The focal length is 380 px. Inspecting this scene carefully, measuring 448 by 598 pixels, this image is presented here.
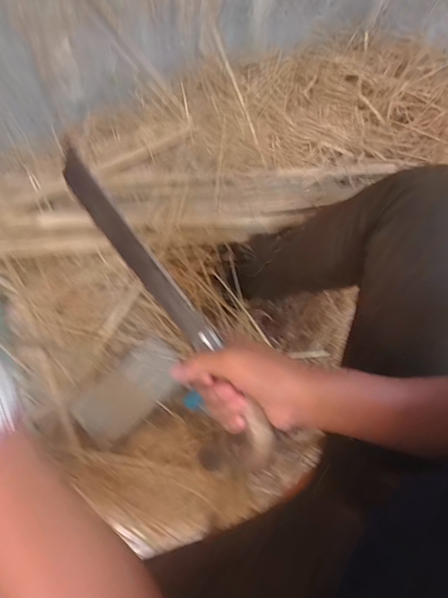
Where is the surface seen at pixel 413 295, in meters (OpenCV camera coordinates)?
(0.225, -0.004, 0.452)

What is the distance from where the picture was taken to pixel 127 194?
0.815 metres

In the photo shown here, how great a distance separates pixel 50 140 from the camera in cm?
89.6

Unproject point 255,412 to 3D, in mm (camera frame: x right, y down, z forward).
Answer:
(29, 105, 351)

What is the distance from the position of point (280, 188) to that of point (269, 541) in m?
0.607

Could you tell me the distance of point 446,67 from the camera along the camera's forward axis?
28.07 inches

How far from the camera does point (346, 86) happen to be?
0.755 metres

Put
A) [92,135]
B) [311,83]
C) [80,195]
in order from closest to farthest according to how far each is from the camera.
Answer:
[80,195] < [311,83] < [92,135]

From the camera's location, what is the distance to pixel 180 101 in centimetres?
80.7

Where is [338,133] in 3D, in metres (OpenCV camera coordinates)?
(0.231, -0.334, 0.770)

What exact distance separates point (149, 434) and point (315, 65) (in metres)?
0.796

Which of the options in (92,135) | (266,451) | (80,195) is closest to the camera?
(266,451)

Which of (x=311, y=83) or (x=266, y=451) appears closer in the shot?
(x=266, y=451)

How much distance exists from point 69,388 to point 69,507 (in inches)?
20.84

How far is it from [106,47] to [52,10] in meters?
0.102

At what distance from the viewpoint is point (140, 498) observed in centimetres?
69.0

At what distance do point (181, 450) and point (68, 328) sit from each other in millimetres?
336

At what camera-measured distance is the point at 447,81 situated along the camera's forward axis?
712 mm

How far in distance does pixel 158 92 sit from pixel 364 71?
1.365ft

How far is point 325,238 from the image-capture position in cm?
56.8

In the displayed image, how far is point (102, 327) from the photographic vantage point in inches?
30.64

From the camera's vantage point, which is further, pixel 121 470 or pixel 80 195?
pixel 121 470

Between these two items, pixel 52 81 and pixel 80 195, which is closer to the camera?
pixel 80 195
